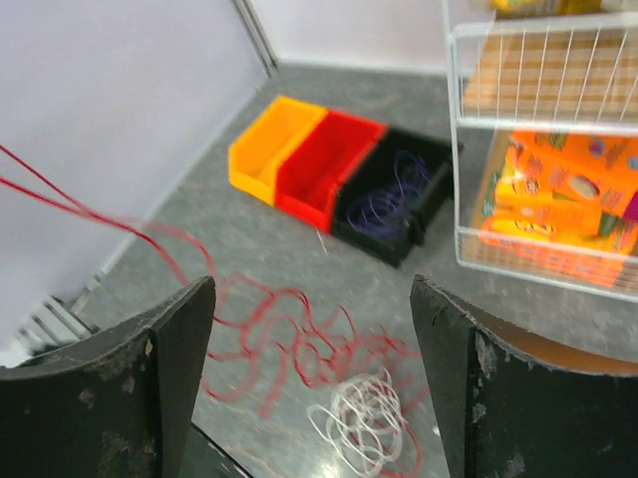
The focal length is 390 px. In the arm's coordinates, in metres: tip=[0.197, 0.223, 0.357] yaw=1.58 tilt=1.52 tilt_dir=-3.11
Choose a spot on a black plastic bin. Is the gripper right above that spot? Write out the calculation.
Black plastic bin: pixel (373, 174)
Going straight down, the gripper lands at: (425, 434)
Error right in the image ~ -0.011 m
Error up in the image ~ 0.341 m
Image right, in the arm's axes = (cos(yaw), sin(yaw)) = (cos(1.58), sin(1.58)) = (-0.009, 1.000)
Image up, in the arm's axes = (-sin(yaw), cos(yaw)) = (-1.000, -0.009)
Move = error right * image right + error up * image up = -0.011 * (-0.009, 1.000) + 0.341 * (-1.000, -0.009) = (-0.341, -0.014) m
Goal = tip + move = (0.197, 0.223) + (-0.341, -0.014) = (-0.144, 0.209) m
Length of the move = sqrt((-0.341)**2 + (-0.014)**2) = 0.341 m
Lined up (within 0.02 m)? 0.341 >= 0.02, so no
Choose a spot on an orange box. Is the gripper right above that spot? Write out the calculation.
Orange box: pixel (592, 168)
Going straight down, the gripper lands at: (425, 434)
Error right in the image ~ 0.204 m
Error up in the image ~ 0.186 m
Image right, in the arm's axes = (cos(yaw), sin(yaw)) = (cos(1.58), sin(1.58)) = (-0.009, 1.000)
Image up, in the arm's axes = (-sin(yaw), cos(yaw)) = (-1.000, -0.009)
Move = error right * image right + error up * image up = 0.204 * (-0.009, 1.000) + 0.186 * (-1.000, -0.009) = (-0.188, 0.202) m
Goal = tip + move = (0.197, 0.223) + (-0.188, 0.202) = (0.009, 0.425) m
Length of the move = sqrt((-0.188)**2 + 0.202**2) = 0.276 m
Lined up (within 0.02 m)? 0.276 >= 0.02, so no
